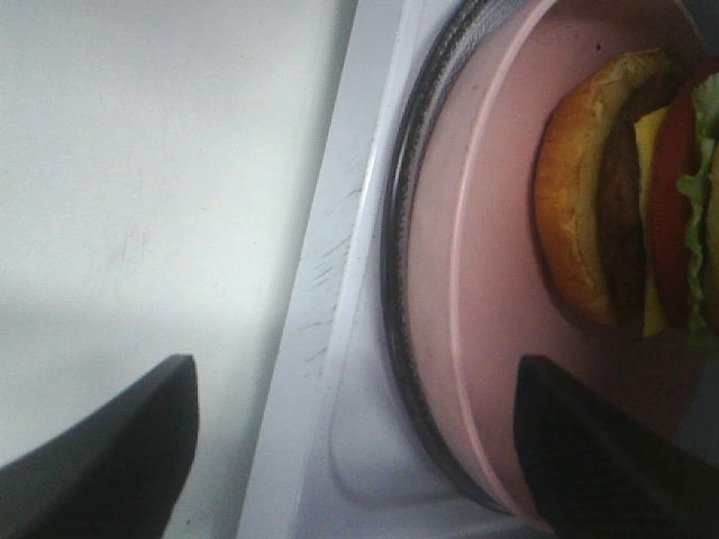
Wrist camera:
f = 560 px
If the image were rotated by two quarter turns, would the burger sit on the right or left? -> left
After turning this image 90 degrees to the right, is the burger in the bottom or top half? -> bottom
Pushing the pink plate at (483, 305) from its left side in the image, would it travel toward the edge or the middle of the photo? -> the edge
